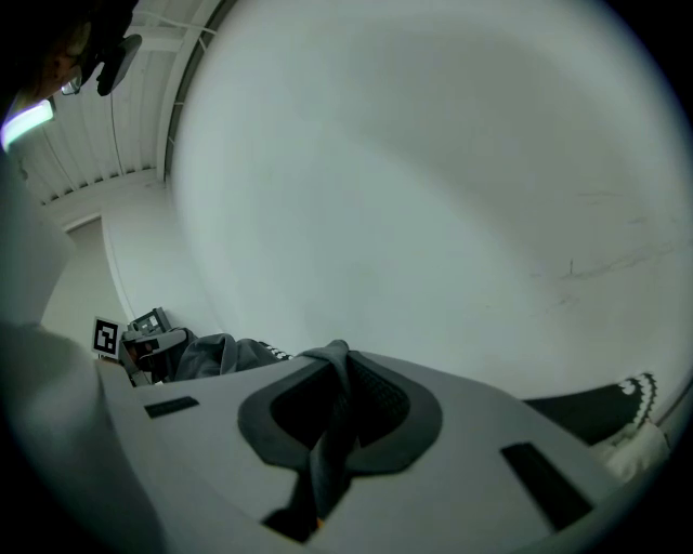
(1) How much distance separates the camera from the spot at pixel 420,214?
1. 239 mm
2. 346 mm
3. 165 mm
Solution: 1. 239 mm
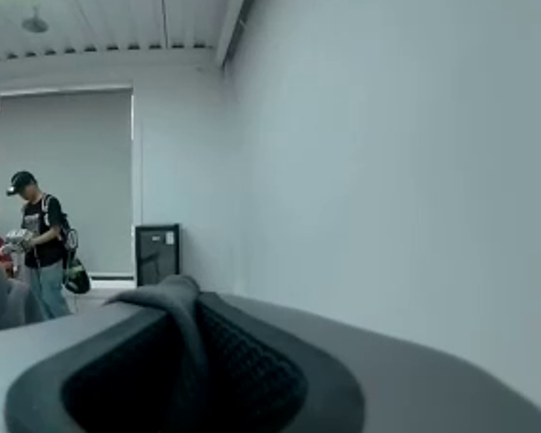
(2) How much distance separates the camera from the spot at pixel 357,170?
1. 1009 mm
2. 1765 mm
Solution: 1. 1009 mm
